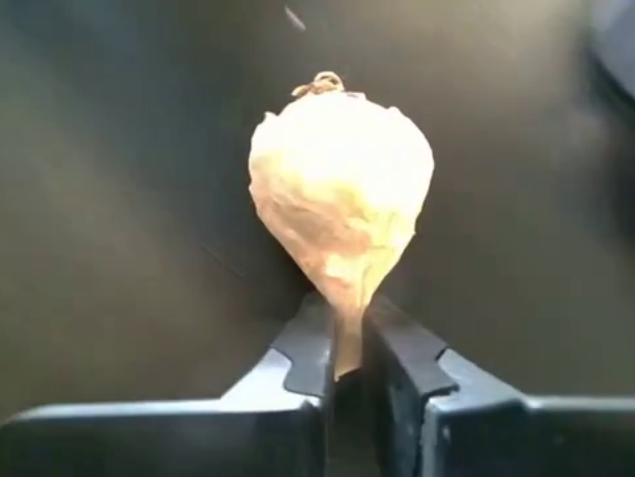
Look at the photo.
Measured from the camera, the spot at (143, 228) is 11.9 cm away.
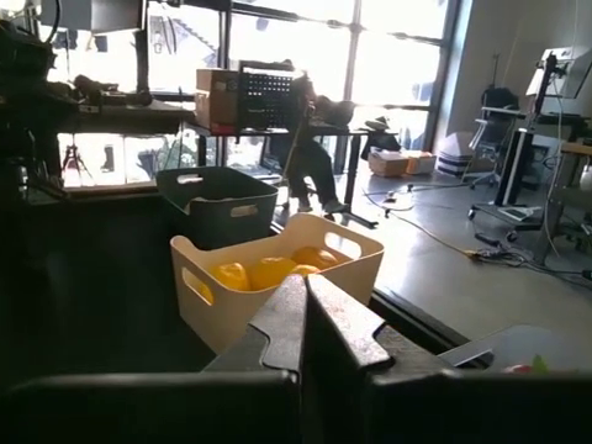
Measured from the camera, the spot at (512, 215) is 348.3 cm away.
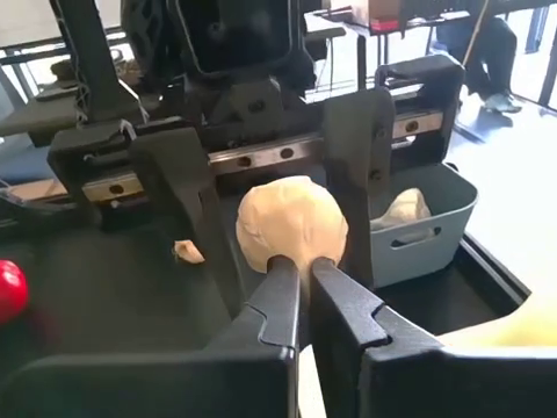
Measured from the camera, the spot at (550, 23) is 302.9 cm away.
